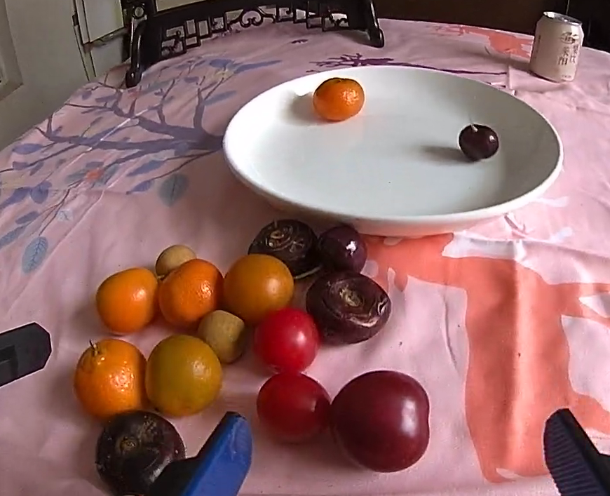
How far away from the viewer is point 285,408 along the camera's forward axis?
16.5 cm

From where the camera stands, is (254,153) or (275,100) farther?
(275,100)

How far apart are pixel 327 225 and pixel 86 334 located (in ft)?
0.524

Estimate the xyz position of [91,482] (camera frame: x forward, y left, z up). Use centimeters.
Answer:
(16.3, 10.7, -10.2)

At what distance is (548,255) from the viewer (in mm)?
234

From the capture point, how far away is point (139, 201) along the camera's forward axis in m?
0.331

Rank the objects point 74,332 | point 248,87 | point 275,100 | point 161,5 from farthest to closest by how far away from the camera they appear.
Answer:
1. point 161,5
2. point 248,87
3. point 275,100
4. point 74,332

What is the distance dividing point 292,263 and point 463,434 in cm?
12.5

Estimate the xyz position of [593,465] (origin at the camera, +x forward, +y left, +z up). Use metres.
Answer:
(0.066, -0.058, -0.045)

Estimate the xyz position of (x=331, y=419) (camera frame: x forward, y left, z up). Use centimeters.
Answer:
(15.8, -0.9, -6.6)

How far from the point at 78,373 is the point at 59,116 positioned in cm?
51.1

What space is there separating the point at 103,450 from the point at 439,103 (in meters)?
0.379

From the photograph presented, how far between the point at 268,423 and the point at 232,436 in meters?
0.069

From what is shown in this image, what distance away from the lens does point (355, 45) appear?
1.943ft

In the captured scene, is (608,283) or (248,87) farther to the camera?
(248,87)

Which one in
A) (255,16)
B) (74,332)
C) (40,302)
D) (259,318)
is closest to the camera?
(259,318)

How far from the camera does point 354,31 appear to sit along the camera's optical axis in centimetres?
65.2

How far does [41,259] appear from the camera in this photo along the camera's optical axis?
0.298 m

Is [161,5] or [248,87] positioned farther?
[161,5]

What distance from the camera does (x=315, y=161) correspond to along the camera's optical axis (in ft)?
1.081

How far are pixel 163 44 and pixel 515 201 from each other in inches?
24.58

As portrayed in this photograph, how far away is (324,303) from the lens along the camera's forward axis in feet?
0.670

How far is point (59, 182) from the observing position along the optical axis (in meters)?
0.390
